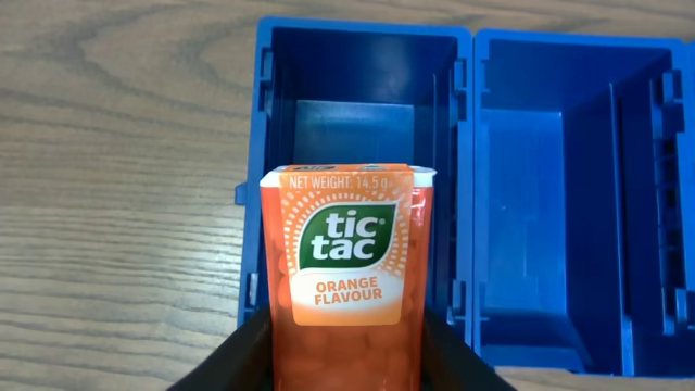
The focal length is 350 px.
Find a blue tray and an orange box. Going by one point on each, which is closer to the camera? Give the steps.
Blue tray: at (560, 284), depth ≈ 22.8 cm
Orange box: at (345, 212), depth ≈ 7.2 cm
Compare the depths: 7.2 < 22.8
Closer to the camera: orange box
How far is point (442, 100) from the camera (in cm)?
18.4
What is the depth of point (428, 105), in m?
0.216
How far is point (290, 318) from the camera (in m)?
0.075
